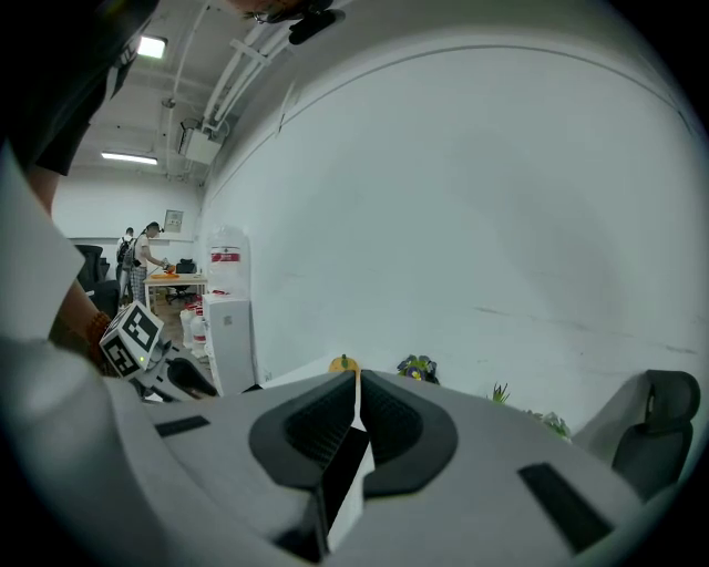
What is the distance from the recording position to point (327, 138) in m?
0.654

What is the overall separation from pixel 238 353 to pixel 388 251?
122.9 centimetres

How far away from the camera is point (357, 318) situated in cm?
56.5

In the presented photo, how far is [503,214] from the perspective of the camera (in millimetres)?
315

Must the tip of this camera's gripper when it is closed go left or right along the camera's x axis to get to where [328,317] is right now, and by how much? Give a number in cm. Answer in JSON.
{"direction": "left", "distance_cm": 10.3}

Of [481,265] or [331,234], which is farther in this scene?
[331,234]

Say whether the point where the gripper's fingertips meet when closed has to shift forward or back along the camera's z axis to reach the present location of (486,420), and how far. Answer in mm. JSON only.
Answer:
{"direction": "back", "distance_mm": 62}

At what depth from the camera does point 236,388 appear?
0.984 meters

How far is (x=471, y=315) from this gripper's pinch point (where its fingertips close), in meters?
0.396

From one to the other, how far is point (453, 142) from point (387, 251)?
40.2 cm

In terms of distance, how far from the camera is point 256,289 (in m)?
1.021

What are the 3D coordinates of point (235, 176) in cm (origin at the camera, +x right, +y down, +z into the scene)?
(-140.4, -126.4, 148.0)

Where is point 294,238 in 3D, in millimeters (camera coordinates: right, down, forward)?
(-304, -228, 768)

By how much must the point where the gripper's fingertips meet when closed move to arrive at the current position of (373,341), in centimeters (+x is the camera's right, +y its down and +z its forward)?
(6.3, 13.1, 42.1)

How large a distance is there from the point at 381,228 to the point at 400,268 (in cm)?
14.3

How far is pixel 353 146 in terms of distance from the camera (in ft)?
1.857

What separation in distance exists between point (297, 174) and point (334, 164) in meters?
0.275

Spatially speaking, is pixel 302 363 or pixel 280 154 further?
pixel 280 154

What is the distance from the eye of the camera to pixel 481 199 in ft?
1.127

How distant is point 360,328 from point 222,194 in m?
2.702

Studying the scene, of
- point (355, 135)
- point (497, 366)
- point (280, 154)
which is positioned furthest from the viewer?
point (280, 154)

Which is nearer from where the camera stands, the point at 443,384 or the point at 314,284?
the point at 443,384

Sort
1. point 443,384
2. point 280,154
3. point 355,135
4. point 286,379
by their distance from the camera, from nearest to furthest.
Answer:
point 443,384
point 286,379
point 355,135
point 280,154

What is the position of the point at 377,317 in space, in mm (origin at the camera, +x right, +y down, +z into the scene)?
(65, 101, 521)

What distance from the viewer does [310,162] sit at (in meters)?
0.713

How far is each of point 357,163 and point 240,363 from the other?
1427 millimetres

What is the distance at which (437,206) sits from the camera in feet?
1.346
